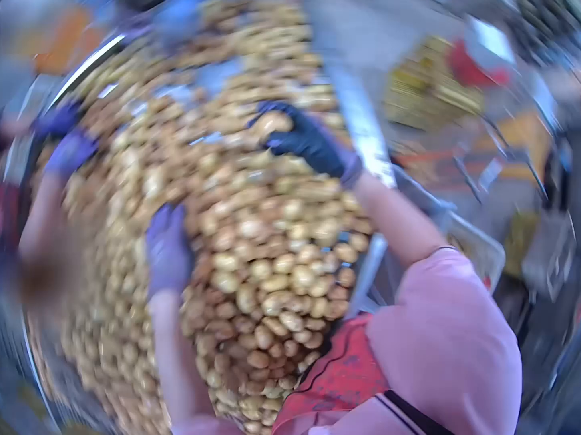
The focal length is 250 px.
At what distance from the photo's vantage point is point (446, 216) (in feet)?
2.385

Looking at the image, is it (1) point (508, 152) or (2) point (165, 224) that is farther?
(1) point (508, 152)

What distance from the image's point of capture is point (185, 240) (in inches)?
14.01

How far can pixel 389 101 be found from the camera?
126.3 cm

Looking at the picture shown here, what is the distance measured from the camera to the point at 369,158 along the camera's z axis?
47.7 cm

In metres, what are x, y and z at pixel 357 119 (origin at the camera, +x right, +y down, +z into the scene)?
(0.137, -0.203, 0.471)

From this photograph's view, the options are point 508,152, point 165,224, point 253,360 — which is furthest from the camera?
point 508,152

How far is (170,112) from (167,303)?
382 mm

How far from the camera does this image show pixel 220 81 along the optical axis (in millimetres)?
482

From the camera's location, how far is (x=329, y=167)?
327 millimetres

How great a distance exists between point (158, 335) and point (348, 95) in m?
0.560

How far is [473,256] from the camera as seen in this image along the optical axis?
1001 mm

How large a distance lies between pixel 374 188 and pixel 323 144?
9.3cm

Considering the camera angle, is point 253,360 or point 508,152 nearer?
point 253,360

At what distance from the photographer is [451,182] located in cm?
119.8

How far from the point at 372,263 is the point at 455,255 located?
0.712 feet

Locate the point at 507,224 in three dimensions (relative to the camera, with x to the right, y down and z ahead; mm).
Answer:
(1791, 72, 1463)

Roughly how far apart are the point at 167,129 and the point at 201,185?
0.147m

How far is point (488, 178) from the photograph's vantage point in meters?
0.692

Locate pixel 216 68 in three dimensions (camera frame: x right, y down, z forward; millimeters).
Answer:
(-175, -343, 481)

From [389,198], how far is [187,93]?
18.61 inches

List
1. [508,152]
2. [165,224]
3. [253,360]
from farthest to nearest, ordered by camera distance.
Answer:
[508,152]
[253,360]
[165,224]
